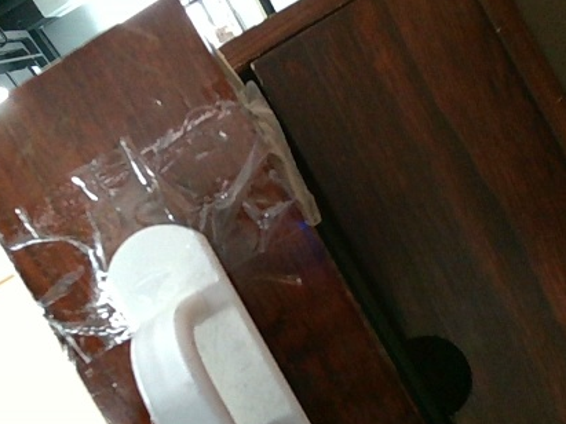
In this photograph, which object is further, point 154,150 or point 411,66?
point 411,66

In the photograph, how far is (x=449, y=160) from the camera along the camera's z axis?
0.776 feet

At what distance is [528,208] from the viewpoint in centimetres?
23.7

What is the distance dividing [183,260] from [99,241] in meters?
0.032

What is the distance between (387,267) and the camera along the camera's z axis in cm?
24.0

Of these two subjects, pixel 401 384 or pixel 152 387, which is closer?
pixel 152 387

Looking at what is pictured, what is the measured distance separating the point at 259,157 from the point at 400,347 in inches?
5.17

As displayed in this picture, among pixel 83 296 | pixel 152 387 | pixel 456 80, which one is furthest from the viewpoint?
pixel 456 80

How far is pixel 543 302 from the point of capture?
0.777 feet

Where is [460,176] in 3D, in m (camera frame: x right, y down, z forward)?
(0.079, -0.015, 0.237)

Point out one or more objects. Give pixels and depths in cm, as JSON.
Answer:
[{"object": "white handle", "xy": [194, 365], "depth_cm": 11.2}]

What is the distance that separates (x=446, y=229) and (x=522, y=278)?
0.042 meters

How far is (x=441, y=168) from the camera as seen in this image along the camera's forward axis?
237 millimetres

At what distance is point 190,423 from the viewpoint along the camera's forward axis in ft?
0.354

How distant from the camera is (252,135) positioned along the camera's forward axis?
15.2 centimetres

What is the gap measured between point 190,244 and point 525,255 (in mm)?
167

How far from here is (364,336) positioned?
155mm

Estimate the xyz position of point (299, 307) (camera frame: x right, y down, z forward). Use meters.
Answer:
(0.005, 0.028, 0.155)
